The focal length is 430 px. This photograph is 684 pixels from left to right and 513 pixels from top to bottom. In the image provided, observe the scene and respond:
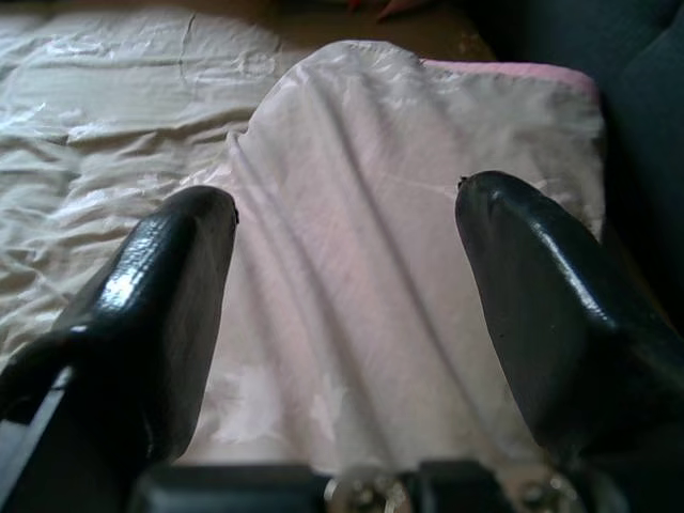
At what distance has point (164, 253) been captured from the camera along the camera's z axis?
0.210 ft

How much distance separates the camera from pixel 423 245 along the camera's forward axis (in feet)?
1.008

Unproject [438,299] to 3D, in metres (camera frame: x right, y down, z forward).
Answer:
(0.065, 0.030, 0.276)

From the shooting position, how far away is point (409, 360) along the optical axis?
0.250m

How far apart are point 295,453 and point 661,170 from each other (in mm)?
402

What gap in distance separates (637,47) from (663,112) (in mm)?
76

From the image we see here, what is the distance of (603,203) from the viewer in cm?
33.3

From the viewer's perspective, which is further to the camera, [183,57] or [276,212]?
[183,57]

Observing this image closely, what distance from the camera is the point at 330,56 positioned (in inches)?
19.51

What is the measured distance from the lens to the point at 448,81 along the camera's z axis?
1.437 feet

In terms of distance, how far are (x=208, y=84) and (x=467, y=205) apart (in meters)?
0.657

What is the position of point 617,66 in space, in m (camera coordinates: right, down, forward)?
(0.284, -0.189, 0.432)

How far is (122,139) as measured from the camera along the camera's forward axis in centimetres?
58.9

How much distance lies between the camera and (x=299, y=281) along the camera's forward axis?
0.301m

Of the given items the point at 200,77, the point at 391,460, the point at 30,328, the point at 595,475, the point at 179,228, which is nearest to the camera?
the point at 595,475

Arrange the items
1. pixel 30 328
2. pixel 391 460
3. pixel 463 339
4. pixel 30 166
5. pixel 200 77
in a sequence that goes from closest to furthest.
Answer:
pixel 391 460, pixel 463 339, pixel 30 328, pixel 30 166, pixel 200 77

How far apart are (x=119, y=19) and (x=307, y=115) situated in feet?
1.939

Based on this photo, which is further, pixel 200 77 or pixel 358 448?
pixel 200 77

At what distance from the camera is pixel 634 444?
0.060 metres

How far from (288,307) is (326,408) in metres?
0.077

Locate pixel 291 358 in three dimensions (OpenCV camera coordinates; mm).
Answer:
(-28, 64, 261)

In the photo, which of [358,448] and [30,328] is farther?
[30,328]

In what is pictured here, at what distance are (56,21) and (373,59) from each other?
669 millimetres
